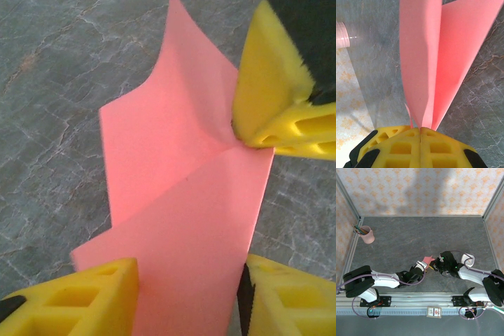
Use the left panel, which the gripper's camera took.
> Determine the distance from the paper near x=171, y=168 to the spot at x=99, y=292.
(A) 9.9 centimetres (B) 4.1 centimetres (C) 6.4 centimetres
(A) 9.9 centimetres
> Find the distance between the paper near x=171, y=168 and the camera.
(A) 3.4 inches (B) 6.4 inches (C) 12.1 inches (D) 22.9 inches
(B) 6.4 inches
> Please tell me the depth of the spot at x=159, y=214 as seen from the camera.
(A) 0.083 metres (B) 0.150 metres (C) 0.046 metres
(B) 0.150 metres
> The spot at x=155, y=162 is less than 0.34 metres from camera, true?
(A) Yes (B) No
(A) Yes
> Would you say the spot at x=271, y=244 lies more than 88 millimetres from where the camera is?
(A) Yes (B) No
(A) Yes
